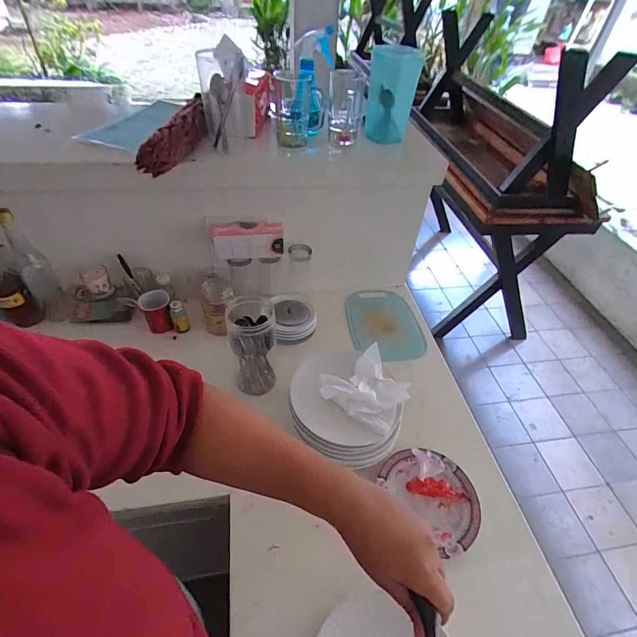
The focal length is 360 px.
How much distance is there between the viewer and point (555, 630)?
52.2 centimetres

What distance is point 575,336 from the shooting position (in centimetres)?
194.7

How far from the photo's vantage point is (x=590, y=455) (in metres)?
1.503

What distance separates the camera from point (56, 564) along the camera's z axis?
0.613 feet

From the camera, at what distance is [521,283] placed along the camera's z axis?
2219mm

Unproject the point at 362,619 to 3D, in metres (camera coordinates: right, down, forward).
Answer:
(0.063, 0.431, 0.520)

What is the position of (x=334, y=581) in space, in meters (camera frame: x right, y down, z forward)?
(0.024, 0.399, 0.550)

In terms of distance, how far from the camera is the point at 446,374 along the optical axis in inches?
32.07

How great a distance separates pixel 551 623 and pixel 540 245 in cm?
143.3

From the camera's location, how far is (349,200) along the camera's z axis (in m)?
0.810

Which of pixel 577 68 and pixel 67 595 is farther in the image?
pixel 577 68

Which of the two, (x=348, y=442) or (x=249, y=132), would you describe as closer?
(x=348, y=442)

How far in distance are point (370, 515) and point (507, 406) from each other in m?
1.541

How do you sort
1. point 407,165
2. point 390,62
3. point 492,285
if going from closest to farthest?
point 390,62 → point 407,165 → point 492,285

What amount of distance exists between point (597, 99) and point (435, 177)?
0.893 m

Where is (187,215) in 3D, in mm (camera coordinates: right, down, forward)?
(-275, -218, 765)

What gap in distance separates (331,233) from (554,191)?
40.73 inches

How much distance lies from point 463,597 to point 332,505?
1.337 ft

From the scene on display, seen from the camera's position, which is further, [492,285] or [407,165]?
[492,285]

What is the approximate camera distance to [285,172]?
0.742 m

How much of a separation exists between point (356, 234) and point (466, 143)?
1.555 m

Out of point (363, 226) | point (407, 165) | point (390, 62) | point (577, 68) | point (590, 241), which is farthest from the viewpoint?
point (590, 241)

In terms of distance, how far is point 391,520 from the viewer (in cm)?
33.0
